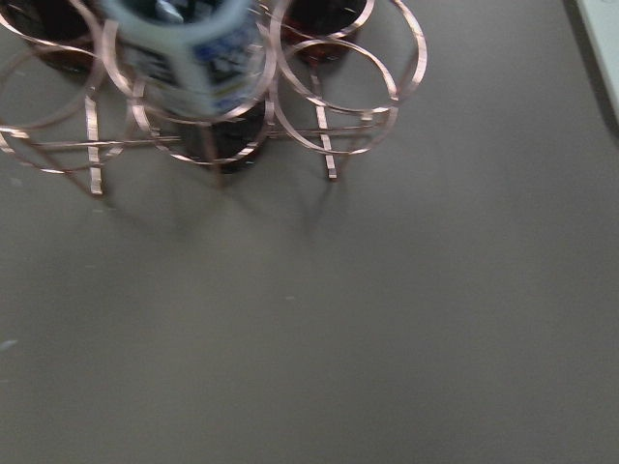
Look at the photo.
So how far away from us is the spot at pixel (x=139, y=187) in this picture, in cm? 34.3 cm
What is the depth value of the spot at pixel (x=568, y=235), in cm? 37.8 cm
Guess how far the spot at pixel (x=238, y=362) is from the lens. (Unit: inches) 12.8 in
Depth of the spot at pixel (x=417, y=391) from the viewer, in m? 0.335 m
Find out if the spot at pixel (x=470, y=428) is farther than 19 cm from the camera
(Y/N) Y
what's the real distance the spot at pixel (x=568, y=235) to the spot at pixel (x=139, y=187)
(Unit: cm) 35.0 cm
